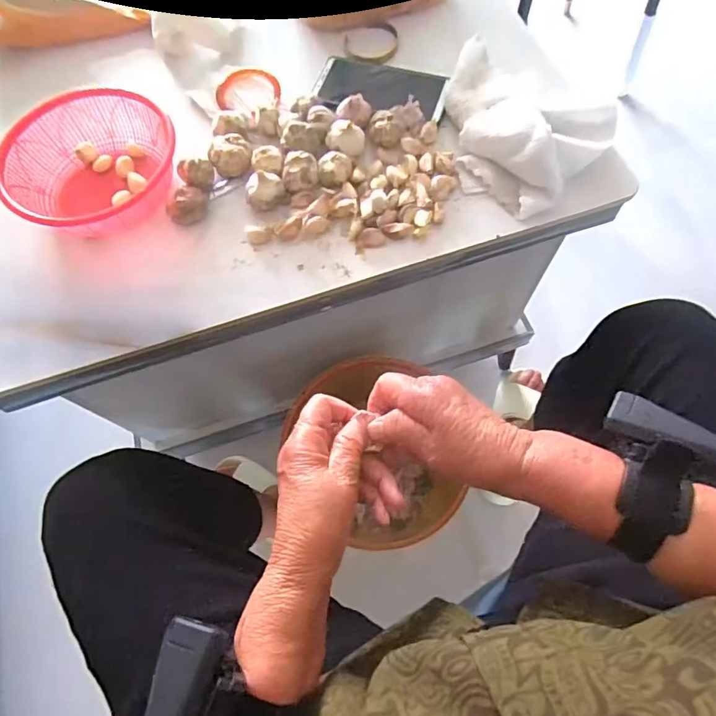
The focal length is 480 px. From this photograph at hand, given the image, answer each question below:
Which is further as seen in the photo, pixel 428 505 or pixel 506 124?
pixel 428 505

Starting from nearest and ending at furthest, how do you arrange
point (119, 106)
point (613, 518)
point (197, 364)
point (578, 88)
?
point (613, 518) < point (119, 106) < point (197, 364) < point (578, 88)

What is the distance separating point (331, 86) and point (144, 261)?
0.502 m

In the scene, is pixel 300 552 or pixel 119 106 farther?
pixel 119 106

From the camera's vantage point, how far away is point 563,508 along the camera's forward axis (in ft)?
0.968

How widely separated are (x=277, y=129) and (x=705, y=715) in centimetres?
55.8

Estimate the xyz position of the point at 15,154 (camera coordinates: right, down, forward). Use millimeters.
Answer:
(-342, -203, 483)

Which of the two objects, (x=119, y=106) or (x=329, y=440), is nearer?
(x=329, y=440)

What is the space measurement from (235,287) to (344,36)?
0.352 metres

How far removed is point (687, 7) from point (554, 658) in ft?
7.574

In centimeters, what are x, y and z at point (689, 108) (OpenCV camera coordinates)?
(125.7, -94.7, 183.7)

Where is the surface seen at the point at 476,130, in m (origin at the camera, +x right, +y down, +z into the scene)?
(0.119, -0.229, 0.488)

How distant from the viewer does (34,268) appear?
484mm

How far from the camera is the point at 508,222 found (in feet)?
1.587

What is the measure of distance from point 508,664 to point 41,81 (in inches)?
29.46

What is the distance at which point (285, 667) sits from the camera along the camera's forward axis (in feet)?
0.883

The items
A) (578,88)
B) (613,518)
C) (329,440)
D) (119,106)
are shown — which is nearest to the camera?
(613,518)

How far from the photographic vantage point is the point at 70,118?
0.518 m

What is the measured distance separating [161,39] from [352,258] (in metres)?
0.377

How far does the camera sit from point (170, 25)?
0.572 m

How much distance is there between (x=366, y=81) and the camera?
0.816 metres

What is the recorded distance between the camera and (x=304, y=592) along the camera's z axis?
0.283 meters

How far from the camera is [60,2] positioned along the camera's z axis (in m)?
0.583
